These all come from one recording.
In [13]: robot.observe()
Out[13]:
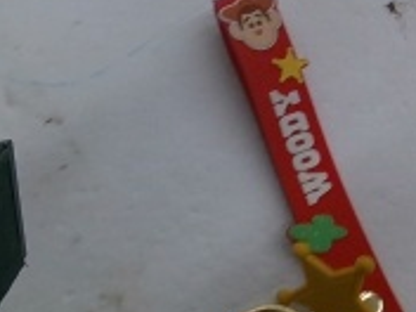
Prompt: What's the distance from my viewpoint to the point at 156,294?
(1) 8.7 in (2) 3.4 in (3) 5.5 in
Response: (3)

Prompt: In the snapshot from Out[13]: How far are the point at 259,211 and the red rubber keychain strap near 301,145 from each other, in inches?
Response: 0.9 in

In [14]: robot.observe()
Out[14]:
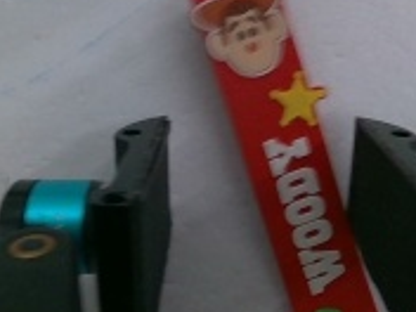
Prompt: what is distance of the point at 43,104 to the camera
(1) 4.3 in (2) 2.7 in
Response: (1)

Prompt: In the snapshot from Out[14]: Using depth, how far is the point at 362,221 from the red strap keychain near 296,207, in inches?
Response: 0.5 in

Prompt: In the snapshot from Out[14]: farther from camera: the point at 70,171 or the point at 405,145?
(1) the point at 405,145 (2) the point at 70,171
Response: (2)

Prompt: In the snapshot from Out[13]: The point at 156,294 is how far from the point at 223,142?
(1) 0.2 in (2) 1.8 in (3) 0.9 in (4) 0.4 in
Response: (2)

